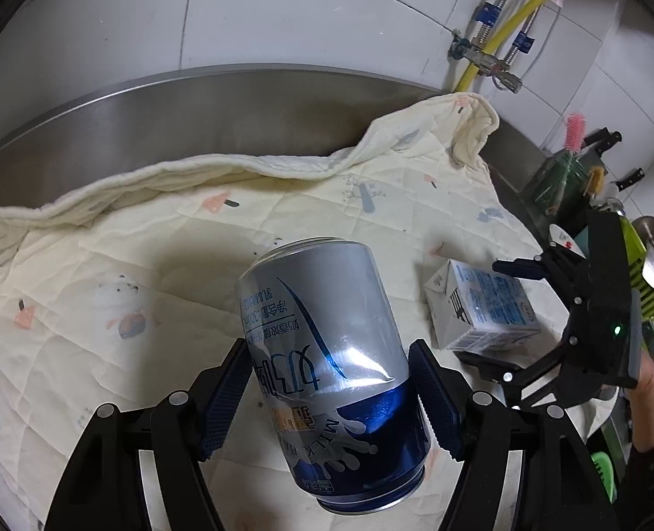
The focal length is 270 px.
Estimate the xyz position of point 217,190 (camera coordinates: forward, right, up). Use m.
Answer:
(0.229, -0.100, 0.068)

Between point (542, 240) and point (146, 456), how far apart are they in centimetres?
63.2

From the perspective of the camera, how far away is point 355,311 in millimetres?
95

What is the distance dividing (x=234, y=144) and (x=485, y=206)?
36.4 centimetres

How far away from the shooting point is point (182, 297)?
17.0 cm

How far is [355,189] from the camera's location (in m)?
0.293

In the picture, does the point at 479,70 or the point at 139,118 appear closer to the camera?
the point at 139,118

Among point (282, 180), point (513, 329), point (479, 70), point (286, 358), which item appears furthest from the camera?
point (479, 70)

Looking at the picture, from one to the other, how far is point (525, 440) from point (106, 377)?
0.213 m

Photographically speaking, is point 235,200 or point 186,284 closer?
point 186,284

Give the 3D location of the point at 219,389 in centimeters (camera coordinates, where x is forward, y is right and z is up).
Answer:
(7.9, -3.6, -4.1)

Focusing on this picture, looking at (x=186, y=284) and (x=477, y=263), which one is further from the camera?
(x=477, y=263)

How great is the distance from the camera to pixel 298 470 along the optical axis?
0.082m

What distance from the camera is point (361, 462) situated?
0.075 m

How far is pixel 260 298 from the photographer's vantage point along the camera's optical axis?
0.098 meters

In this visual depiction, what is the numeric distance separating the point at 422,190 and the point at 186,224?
0.281m

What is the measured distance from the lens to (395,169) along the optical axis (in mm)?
343

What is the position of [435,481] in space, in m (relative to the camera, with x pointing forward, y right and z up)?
(0.135, 0.075, -0.150)

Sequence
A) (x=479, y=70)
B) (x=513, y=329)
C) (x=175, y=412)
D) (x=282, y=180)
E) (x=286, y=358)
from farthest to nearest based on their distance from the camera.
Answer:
(x=479, y=70), (x=282, y=180), (x=513, y=329), (x=286, y=358), (x=175, y=412)

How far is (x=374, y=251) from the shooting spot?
24.5 cm

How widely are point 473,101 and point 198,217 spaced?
40.4cm

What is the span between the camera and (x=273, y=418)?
3.65 inches

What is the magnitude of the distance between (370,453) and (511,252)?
354 mm
